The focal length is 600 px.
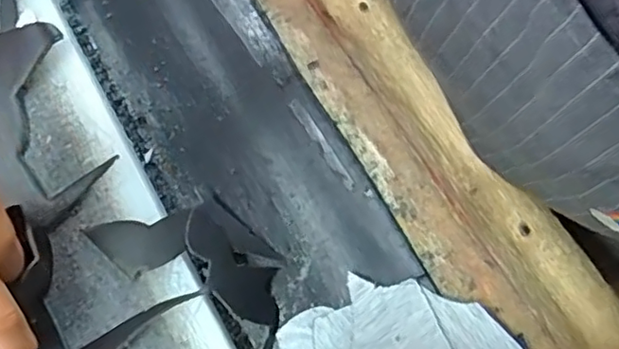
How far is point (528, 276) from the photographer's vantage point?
40.5 centimetres

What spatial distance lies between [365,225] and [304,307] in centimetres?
7.5

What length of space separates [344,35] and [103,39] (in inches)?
8.24

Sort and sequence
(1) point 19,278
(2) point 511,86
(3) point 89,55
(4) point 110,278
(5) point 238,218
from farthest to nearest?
(3) point 89,55 → (5) point 238,218 → (4) point 110,278 → (1) point 19,278 → (2) point 511,86

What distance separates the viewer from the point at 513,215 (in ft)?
1.315

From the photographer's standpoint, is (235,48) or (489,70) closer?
(489,70)

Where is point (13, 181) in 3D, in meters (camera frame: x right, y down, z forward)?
(-0.222, 0.005, 0.451)

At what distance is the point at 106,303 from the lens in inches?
16.30

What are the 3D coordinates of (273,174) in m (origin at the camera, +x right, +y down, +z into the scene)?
(-0.028, 0.000, 0.470)

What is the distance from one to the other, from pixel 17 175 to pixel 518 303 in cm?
37.5

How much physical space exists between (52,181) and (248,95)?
0.529ft

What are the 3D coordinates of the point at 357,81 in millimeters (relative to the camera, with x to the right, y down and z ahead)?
(38, -73, 473)

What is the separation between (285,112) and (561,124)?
0.263 meters

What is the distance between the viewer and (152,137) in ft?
1.599

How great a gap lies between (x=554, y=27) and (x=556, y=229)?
0.697 ft

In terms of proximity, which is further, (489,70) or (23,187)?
(23,187)

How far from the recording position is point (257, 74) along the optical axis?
1.597 ft

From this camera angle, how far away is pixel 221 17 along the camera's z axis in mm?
515

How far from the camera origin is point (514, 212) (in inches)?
15.76

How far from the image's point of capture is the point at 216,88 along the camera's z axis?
1.615ft

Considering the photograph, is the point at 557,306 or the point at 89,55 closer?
the point at 557,306

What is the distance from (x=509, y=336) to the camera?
15.69 inches

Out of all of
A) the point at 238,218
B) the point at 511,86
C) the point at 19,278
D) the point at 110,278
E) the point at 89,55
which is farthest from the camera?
the point at 89,55
